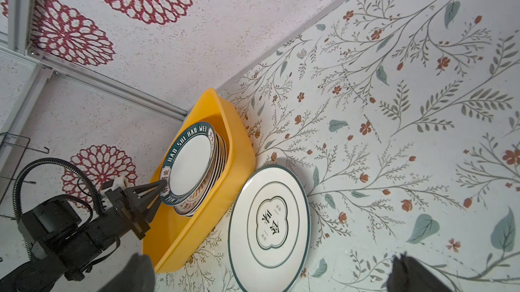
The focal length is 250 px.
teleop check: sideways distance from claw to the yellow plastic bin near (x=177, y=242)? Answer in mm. 176 left
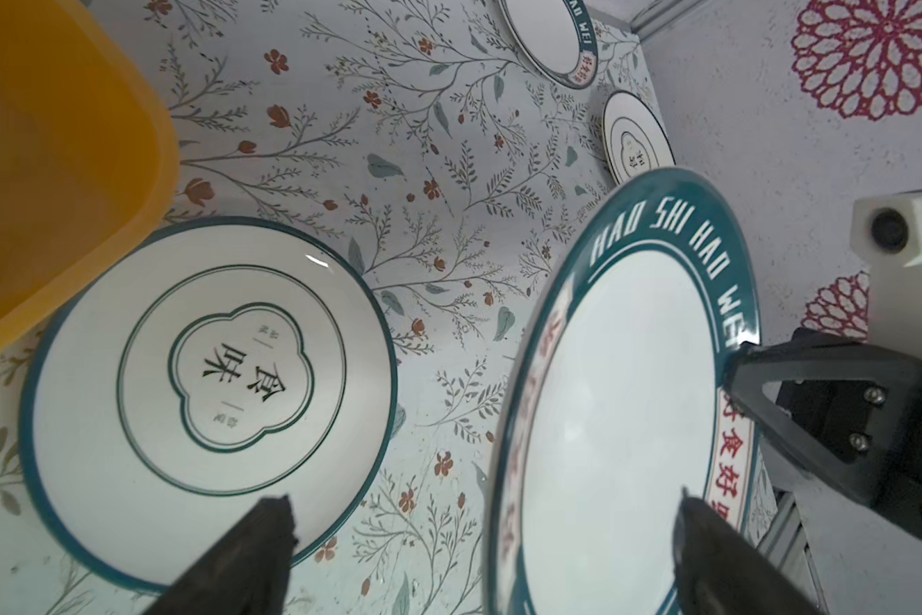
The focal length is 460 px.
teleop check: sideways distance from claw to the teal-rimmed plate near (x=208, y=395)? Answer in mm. 144 left
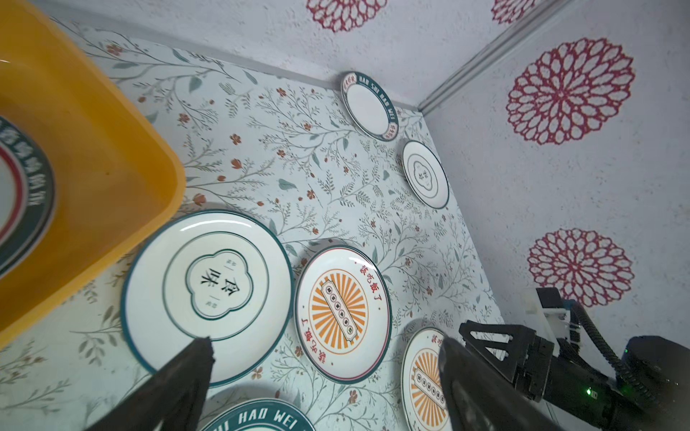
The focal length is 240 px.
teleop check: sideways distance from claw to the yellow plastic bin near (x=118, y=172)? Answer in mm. 226 left
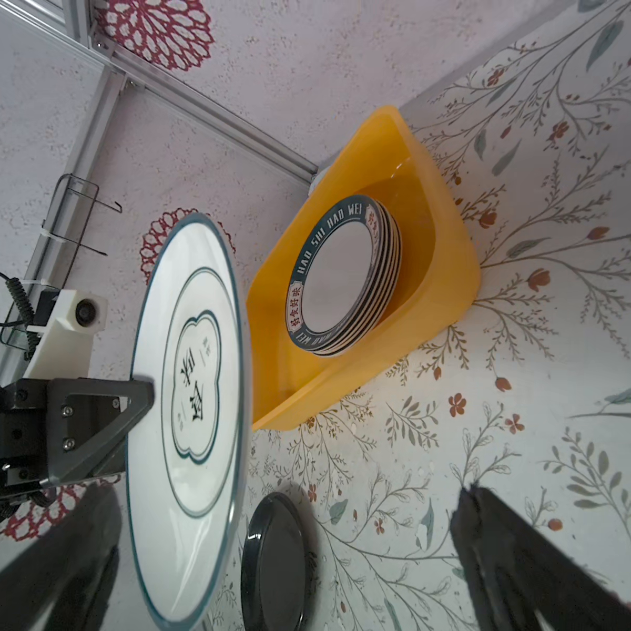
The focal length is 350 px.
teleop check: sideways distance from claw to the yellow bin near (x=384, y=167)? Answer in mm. 112 right
